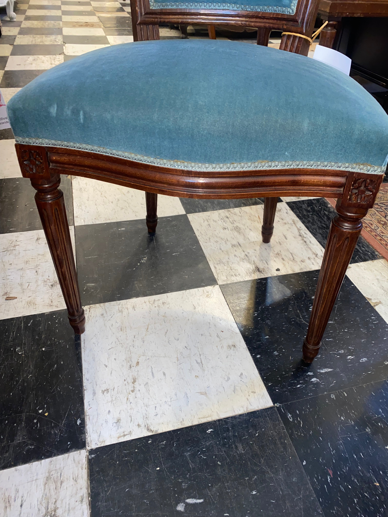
**Tell me which of the white floor tile at x=164, y=366 and the carved rosette block at x=32, y=161 is more distant from the lens.**
white floor tile

**Distance of the fluted tapered leg at x=339, y=253 from the lens in cm? Number only.**
89.8

**From where the camera stands, is the point at x=135, y=435 or the point at x=327, y=142 closer?**
point at x=327, y=142

